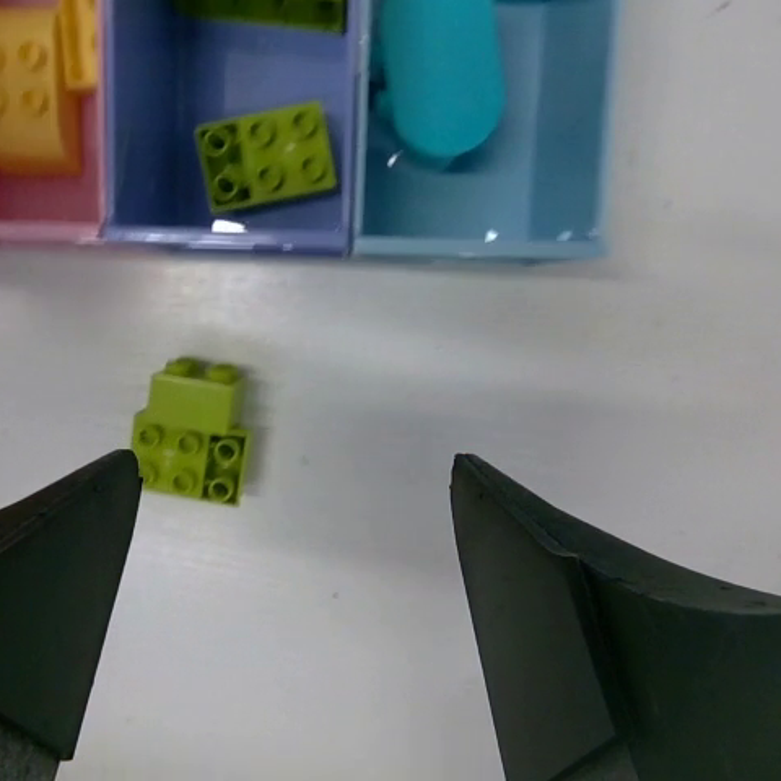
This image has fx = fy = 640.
Prompt: How big is the gap between the gripper tips and the loose lime lego?
Response: Roughly 111 millimeters

Prompt: How big is the gap between the gripper tips and the lime brick?
Response: Roughly 133 millimeters

